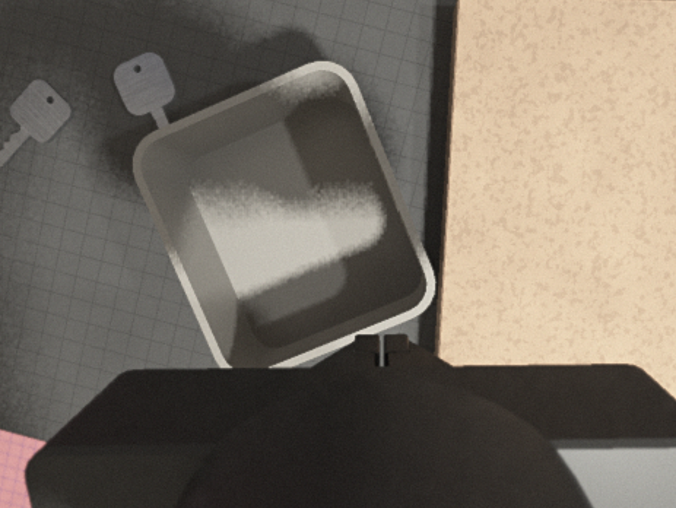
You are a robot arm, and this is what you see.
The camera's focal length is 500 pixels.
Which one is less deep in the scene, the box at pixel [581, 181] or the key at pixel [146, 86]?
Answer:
The box
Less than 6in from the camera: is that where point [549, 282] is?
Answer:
Nope
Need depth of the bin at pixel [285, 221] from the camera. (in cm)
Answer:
~27.4cm
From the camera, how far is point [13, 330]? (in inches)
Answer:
~11.8in
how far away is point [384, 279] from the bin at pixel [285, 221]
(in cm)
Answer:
~6.2cm
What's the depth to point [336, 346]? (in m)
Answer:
~0.224m
